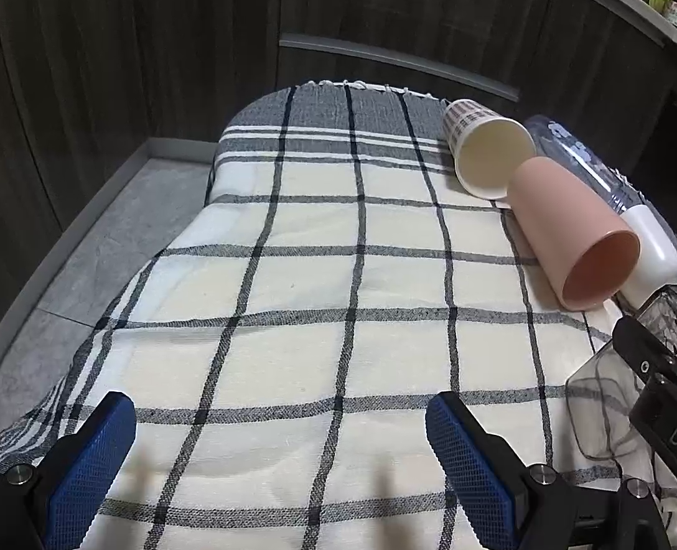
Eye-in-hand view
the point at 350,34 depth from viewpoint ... 761 mm
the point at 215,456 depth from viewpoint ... 140 mm
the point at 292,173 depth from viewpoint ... 282 mm
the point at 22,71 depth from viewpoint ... 435 mm
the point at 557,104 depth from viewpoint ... 792 mm
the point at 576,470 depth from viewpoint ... 160 mm
